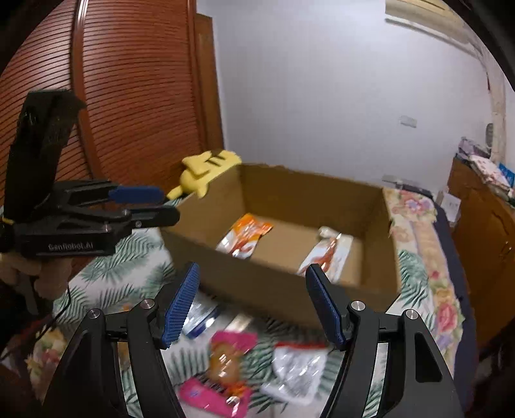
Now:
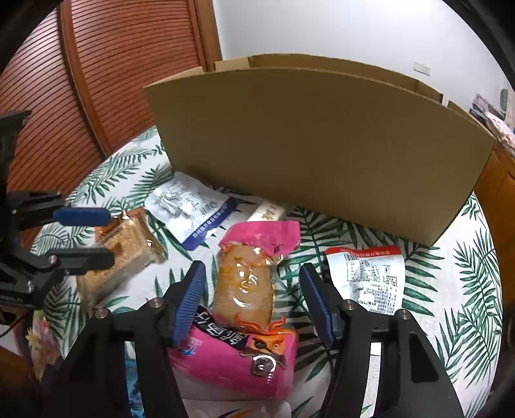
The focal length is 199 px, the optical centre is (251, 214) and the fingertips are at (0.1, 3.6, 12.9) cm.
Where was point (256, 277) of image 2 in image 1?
[231, 361]
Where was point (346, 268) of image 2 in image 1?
[284, 357]
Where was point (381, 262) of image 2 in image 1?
[309, 354]
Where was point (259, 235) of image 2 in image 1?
[233, 339]
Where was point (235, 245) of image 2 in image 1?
[219, 344]
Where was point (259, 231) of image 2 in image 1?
[233, 336]
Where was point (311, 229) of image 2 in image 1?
[268, 330]
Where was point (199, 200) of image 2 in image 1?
[197, 303]
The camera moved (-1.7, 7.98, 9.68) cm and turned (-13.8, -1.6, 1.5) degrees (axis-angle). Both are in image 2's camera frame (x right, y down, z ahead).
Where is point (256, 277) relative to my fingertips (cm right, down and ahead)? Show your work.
Match in image 1: (231, 361)
Lens distortion: too large to triangulate
Depth by eye ≈ 11.2 cm
Right of the camera ≈ 0.3 cm
Down from the camera ≈ 3.7 cm
Offset = (right, down, depth) - fingertips = (0.3, 3.7, 11.2) - (0.1, 3.6, 12.9) = (0.2, 0.1, -1.7) cm
Would the fingertips close on that exact spot? yes
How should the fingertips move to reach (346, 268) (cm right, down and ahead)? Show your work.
Match in image 1: (284, 357)
Lens distortion: noticeable, but triangulation still works here
Without the rotation = (284, 357) rotated by (13.8, 1.6, -1.5) degrees = (288, 294)
Disparity in x = 288 - 346 = -58 px
Pixels from centre = 288 - 251 = 37 px
Depth = (focal length · move right - pixels from centre · move ahead) / disparity = (199 · (-1.7) - 37 · 9.68) / (-58) = (-338.3 - 358.16) / (-58) = -696.46 / (-58) = 12.0 cm
Right of the camera ≈ 6.4 cm
Down from the camera ≈ 3.7 cm
Offset = (right, down, depth) - fingertips = (6.4, 3.7, 12.0) - (0.1, 3.6, 12.9) = (6.3, 0.1, -0.9) cm
Would the fingertips close on that exact spot? no
